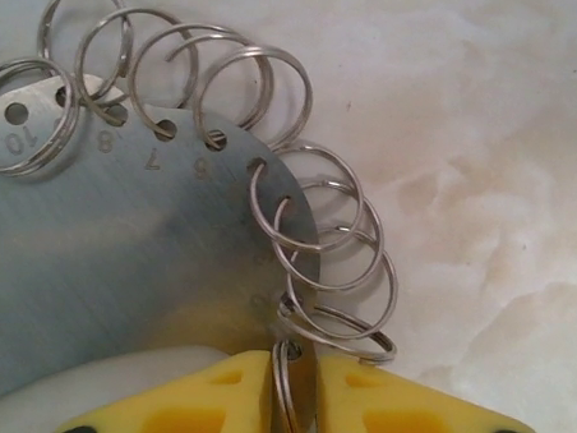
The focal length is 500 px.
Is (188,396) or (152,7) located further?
(152,7)

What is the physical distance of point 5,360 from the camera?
9.5cm

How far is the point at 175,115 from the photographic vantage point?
0.320 feet

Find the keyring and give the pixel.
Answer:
[55,152]

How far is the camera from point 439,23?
0.107m

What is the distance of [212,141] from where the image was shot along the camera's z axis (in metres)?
0.097

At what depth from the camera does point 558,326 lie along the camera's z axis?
0.361ft

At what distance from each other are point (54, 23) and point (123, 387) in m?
0.073

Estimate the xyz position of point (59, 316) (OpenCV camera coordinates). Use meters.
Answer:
(-0.043, 0.019, 0.096)

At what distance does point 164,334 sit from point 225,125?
1.66 inches

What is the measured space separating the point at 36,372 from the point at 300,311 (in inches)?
2.03

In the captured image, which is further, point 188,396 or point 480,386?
point 480,386

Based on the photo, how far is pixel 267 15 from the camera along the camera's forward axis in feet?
0.337

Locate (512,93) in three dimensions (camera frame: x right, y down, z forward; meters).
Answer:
(0.050, -0.027, 0.109)

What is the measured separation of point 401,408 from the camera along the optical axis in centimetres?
7.2

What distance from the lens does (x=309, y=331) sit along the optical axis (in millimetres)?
101
